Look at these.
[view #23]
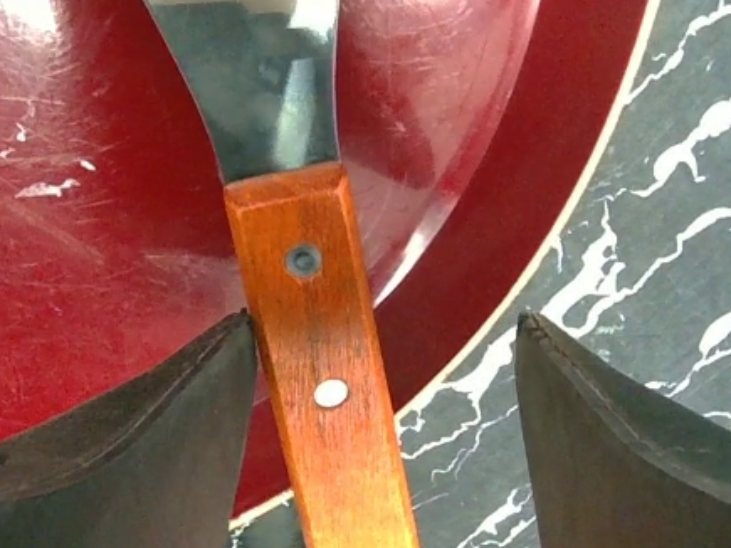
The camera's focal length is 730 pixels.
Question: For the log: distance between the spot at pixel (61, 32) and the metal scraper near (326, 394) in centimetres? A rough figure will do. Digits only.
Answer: 8

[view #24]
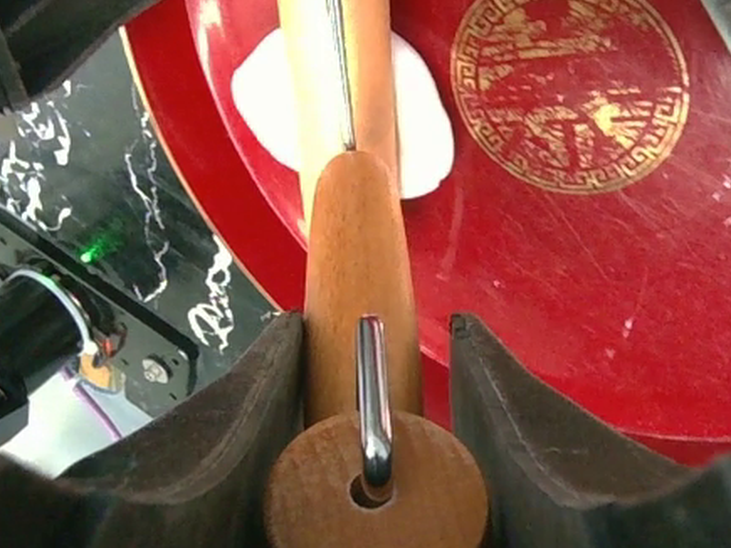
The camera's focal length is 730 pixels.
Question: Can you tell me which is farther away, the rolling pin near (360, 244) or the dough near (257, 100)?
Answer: dough

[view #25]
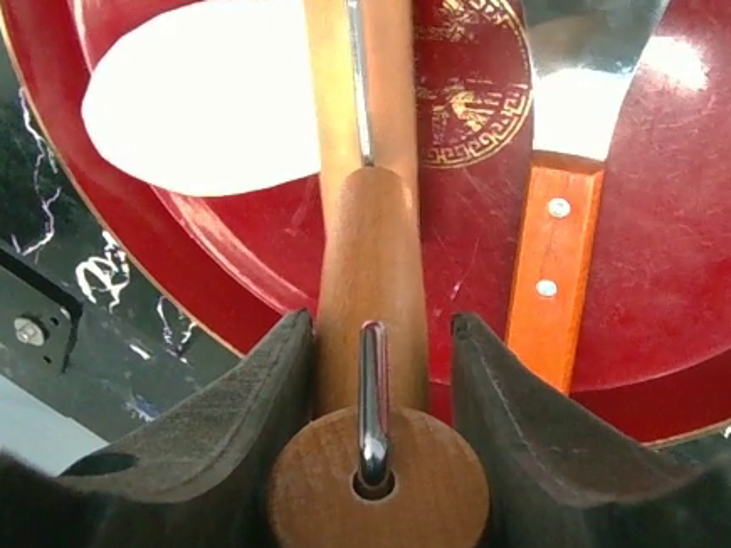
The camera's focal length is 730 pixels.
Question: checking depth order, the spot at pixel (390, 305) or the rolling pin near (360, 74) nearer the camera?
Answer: spot at pixel (390, 305)

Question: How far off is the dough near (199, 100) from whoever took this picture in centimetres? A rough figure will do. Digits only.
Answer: 26

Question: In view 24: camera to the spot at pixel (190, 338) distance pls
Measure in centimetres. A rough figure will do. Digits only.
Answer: 43

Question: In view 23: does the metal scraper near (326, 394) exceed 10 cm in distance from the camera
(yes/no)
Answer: Yes.

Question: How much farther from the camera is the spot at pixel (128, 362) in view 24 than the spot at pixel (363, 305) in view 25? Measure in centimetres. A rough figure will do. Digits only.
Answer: 34

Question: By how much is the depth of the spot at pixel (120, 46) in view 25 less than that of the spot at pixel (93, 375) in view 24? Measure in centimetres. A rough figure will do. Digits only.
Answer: 26

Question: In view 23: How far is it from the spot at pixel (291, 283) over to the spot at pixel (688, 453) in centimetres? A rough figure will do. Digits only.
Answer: 8

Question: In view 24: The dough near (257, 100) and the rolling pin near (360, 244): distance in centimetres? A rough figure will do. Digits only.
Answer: 11

